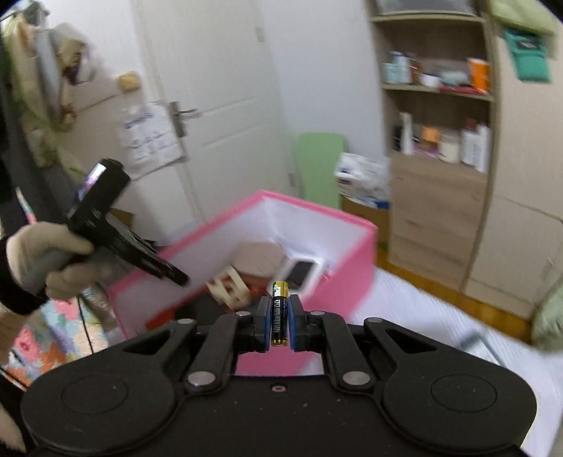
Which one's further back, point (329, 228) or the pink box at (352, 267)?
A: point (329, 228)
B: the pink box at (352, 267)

A

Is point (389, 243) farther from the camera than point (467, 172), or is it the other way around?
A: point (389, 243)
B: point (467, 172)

A

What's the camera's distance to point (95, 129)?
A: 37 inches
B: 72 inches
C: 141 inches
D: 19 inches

A

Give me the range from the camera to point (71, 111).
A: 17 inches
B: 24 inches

B

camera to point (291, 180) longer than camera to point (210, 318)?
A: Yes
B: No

A

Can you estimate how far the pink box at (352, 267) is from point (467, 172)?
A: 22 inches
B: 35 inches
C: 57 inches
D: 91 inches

B

